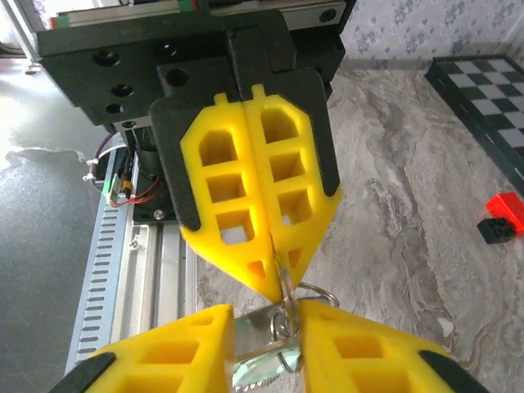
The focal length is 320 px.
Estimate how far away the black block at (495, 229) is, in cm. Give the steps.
Physical size ~ 3.3 cm
Opposite edges: (495, 219), (497, 242)
Apparent size = sqrt((497 - 495)**2 + (242 - 219)**2) = 23 px
Depth = focal length * physical size / apparent size = 320 * 3.3 / 23 = 45.9 cm
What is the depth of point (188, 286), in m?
0.38
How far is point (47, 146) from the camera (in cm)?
48.7
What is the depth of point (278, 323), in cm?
9.9
